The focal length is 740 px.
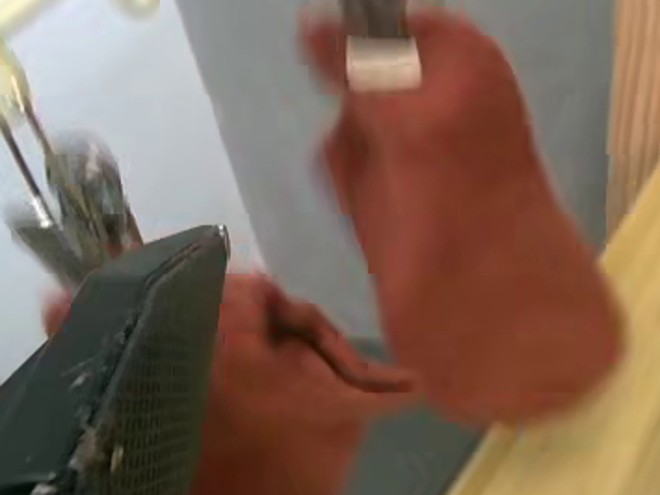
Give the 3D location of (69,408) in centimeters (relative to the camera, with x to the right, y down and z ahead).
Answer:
(-2.2, 1.4, 6.7)

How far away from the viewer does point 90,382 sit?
0.07m

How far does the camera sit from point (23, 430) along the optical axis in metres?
0.07

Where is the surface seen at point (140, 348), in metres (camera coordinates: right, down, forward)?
(-0.018, 0.010, 0.074)

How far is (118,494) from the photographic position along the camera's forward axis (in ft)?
0.23

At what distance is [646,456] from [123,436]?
0.29 meters

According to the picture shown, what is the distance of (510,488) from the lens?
1.011ft

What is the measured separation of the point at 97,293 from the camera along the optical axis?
0.08 metres

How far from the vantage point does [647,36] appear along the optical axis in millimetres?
461

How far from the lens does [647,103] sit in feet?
1.61

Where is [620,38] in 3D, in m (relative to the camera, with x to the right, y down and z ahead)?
(0.196, -0.142, 0.472)

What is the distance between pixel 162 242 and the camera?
101 mm

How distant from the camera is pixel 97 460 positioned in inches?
2.58

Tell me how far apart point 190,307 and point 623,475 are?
0.881 feet
